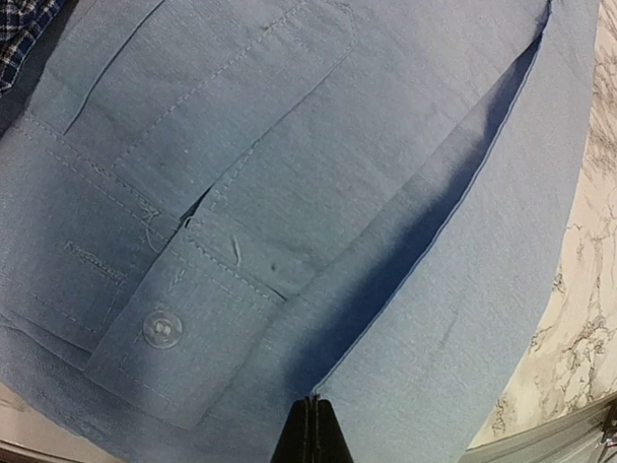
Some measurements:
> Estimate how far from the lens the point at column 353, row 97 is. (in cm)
about 12.4 centimetres
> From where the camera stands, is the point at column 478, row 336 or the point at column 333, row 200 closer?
the point at column 333, row 200
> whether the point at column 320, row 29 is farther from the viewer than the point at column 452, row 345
no
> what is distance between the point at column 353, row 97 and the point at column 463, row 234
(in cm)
about 7.6 centimetres
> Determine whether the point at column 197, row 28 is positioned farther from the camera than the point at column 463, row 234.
no
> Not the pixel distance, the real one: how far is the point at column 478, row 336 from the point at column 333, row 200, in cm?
about 10.1 centimetres
